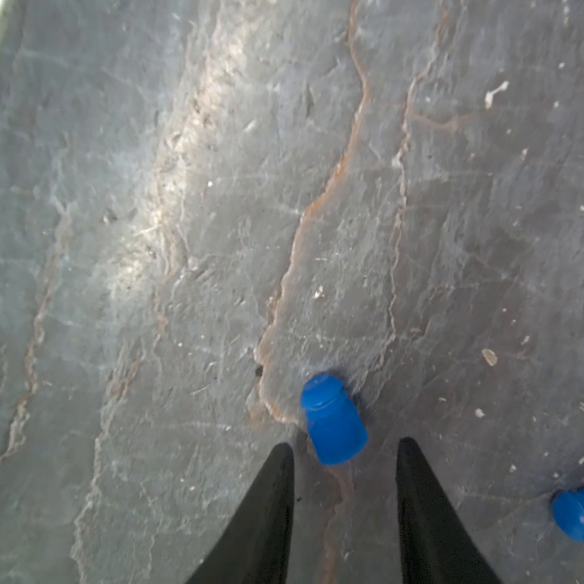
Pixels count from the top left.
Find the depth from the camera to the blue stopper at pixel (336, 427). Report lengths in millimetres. The camera is 95mm from the blue stopper at pixel (336, 427).
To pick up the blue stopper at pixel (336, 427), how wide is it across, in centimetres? It's about 1.5cm across.
